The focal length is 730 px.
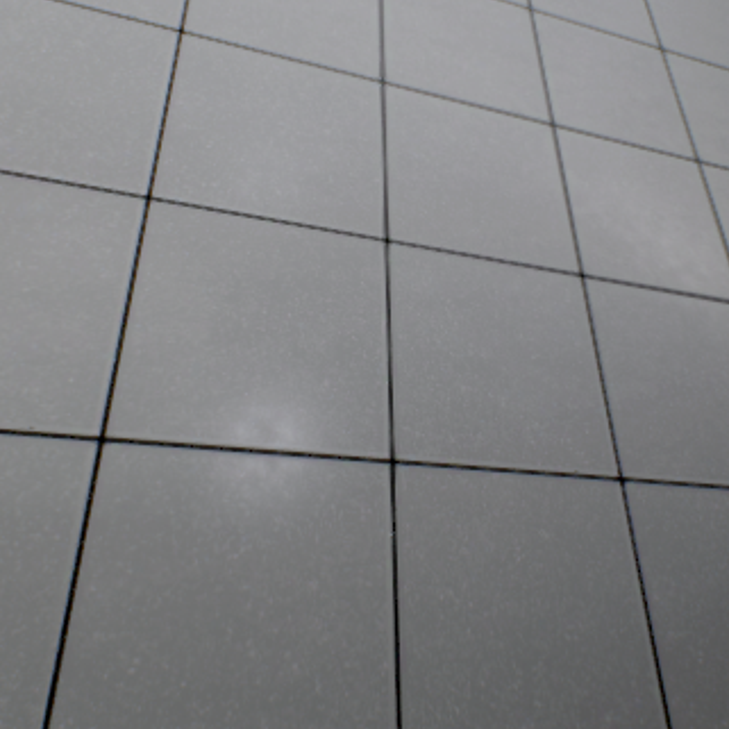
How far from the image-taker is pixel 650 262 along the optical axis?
1815mm

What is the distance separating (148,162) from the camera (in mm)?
1494

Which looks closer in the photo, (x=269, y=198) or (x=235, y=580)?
(x=235, y=580)

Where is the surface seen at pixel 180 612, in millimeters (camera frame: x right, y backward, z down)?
(-272, -1177, 365)

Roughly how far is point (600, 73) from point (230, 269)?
1.39 m

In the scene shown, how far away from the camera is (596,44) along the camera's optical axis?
2.17 m

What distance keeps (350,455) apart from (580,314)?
2.21 feet

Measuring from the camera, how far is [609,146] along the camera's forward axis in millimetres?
1971

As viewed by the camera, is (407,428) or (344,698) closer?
(344,698)

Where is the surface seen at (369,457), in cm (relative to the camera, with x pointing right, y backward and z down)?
(1, -137, 16)

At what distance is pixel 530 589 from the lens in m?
1.35

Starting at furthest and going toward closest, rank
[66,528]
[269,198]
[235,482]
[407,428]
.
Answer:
[269,198]
[407,428]
[235,482]
[66,528]

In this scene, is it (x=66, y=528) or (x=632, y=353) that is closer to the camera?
(x=66, y=528)

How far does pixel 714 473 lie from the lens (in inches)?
62.4

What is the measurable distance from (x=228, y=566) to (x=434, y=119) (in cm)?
118

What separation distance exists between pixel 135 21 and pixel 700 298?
60.8 inches

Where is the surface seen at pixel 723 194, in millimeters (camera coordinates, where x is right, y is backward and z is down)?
(1067, -2034, -508)

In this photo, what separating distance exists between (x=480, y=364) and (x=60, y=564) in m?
0.84

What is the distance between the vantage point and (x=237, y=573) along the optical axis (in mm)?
1221

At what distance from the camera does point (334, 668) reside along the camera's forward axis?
121 centimetres

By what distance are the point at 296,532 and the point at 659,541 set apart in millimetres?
738

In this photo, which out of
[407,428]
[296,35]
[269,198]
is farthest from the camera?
[296,35]

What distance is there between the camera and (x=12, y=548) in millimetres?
1147
